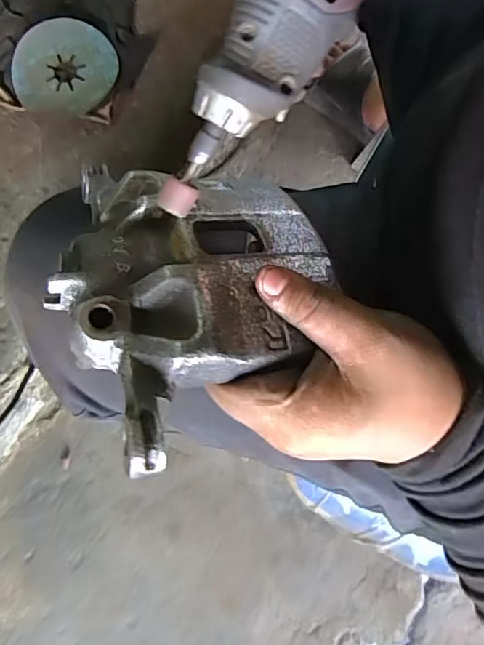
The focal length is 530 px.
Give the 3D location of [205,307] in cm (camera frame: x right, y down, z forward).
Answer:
(-1.6, -0.8, 21.7)

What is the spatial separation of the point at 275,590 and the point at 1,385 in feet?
1.444

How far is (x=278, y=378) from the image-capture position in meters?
0.225

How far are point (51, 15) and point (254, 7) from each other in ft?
1.408

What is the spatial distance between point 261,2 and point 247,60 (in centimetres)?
2.1

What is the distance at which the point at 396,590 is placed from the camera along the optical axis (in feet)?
2.501

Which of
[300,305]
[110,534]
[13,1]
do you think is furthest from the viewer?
[110,534]

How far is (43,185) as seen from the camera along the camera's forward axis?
1.693 feet

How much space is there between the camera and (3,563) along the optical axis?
71.2 centimetres

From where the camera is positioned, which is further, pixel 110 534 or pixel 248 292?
pixel 110 534

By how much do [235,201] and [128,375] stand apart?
10.9cm

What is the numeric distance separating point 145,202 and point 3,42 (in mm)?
409

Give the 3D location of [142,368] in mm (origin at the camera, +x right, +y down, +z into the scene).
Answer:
(-40, 15, 211)

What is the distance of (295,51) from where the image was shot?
187mm

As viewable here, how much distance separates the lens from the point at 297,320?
0.223m

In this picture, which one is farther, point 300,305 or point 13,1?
point 13,1

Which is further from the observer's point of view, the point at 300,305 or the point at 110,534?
the point at 110,534

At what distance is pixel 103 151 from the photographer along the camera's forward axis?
1.716 feet

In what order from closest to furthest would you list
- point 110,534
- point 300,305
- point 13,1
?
point 300,305 → point 13,1 → point 110,534

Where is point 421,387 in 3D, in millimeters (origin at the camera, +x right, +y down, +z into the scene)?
(69, 22, 221)

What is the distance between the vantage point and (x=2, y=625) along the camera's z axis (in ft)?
2.322

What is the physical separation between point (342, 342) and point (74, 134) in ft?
1.380

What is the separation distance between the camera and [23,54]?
1.611 feet
